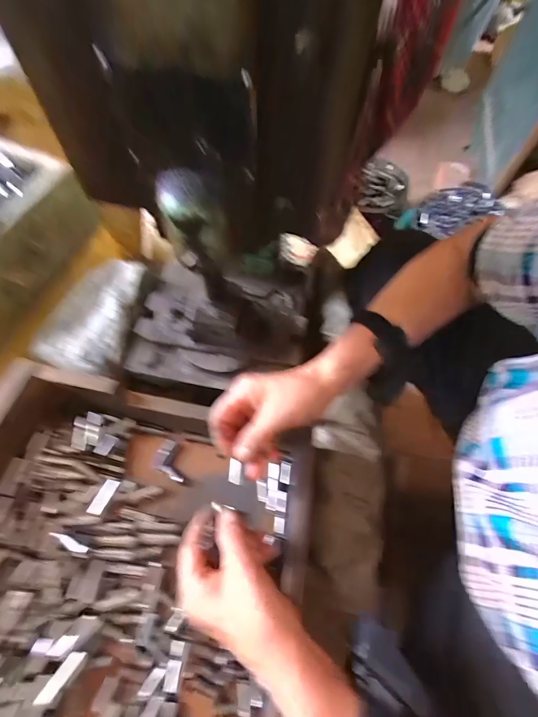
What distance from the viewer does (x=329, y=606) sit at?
0.332 metres

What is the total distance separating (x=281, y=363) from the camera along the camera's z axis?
414 mm

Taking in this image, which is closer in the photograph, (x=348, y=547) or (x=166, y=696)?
(x=166, y=696)

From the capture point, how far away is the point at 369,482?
408 mm

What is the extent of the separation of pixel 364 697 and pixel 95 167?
0.435 metres

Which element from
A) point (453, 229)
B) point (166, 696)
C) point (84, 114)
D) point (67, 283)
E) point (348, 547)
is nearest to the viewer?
point (84, 114)

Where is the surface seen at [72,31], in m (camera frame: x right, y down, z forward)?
(-0.105, -0.174, 0.173)

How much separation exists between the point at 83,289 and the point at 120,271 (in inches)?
2.35

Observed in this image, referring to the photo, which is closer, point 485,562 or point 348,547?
point 485,562

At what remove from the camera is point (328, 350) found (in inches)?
13.10

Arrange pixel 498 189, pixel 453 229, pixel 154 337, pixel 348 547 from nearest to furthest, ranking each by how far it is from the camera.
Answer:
pixel 348 547, pixel 154 337, pixel 453 229, pixel 498 189

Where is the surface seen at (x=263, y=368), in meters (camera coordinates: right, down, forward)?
(-0.008, 0.013, 0.417)

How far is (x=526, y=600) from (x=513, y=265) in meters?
0.279

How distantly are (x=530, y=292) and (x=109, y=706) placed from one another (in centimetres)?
51.0

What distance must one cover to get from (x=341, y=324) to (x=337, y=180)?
192mm

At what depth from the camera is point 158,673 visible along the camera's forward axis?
0.289m

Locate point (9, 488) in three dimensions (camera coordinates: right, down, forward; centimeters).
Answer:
(-27.1, 13.5, 34.0)

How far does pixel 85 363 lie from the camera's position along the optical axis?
414 millimetres

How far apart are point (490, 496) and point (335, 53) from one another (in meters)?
0.362

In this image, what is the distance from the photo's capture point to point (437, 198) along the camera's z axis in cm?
83.9

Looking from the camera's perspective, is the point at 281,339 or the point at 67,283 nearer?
the point at 281,339

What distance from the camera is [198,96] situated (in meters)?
0.188

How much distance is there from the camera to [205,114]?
0.197 metres
